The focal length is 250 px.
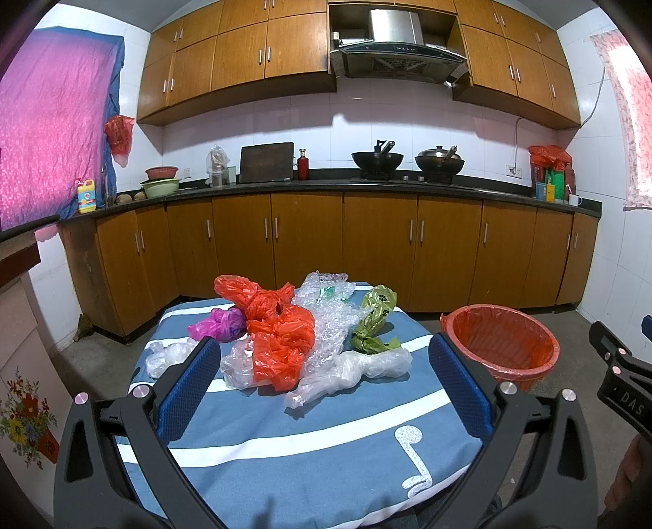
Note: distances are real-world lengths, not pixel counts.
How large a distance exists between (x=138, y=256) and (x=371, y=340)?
1.413m

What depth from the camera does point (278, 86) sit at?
138.5 centimetres

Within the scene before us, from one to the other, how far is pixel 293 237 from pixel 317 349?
101.9 centimetres

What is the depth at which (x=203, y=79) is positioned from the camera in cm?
126.1

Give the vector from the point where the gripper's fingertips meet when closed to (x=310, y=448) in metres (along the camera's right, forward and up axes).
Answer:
(-0.017, 0.104, -0.179)

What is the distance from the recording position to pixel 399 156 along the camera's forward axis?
4.314 feet

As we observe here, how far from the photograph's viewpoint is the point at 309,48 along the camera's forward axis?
113.3cm

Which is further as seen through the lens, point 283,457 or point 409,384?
point 409,384

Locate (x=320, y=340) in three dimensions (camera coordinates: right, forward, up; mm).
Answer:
(-8, 371, -116)

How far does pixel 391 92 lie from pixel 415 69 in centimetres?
28.1

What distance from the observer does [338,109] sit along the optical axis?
1584mm

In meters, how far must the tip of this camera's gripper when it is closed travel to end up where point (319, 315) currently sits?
0.285

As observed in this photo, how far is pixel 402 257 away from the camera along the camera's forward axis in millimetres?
1291

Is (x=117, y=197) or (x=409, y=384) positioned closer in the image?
(x=409, y=384)

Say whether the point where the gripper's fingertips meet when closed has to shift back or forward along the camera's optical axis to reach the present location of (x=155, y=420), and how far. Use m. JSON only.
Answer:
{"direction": "back", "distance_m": 0.076}

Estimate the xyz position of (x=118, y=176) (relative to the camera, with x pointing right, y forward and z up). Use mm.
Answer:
(-1624, 1374, 690)

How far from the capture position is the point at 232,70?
122.8 centimetres

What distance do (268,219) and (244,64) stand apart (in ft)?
3.658

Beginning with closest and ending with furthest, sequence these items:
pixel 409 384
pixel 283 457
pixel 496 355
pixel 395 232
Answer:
pixel 283 457
pixel 409 384
pixel 496 355
pixel 395 232

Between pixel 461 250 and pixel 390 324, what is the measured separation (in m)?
0.973

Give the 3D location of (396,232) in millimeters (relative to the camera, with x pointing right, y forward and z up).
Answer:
(366, 1253, 166)

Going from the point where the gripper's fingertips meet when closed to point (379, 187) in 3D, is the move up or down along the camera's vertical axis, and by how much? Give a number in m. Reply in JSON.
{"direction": "up", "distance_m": 0.416}

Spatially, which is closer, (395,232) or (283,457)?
(283,457)

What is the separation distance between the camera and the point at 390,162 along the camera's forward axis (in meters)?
1.317

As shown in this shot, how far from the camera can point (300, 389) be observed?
30.1 centimetres

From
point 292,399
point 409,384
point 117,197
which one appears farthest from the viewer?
point 117,197

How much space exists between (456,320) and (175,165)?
93.74 inches
